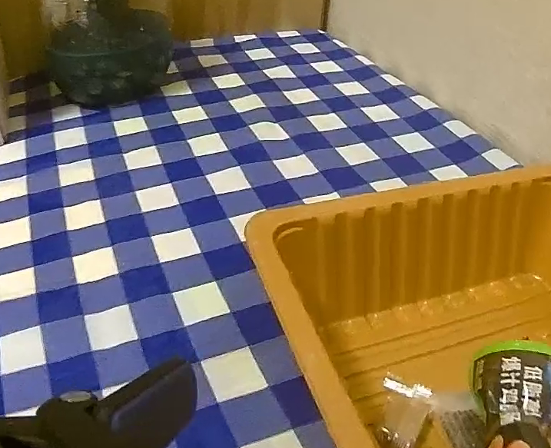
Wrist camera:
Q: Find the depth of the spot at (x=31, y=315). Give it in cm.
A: Roughly 31.5 centimetres.
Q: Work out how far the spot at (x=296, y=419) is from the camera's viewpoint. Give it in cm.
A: Roughly 26.5 centimetres.
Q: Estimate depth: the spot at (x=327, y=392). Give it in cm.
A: 20.2 centimetres, roughly.
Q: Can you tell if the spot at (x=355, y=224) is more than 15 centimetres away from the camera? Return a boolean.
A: true
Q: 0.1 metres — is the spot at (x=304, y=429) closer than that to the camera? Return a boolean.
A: false
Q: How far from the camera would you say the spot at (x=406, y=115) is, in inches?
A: Depth: 20.1 inches.
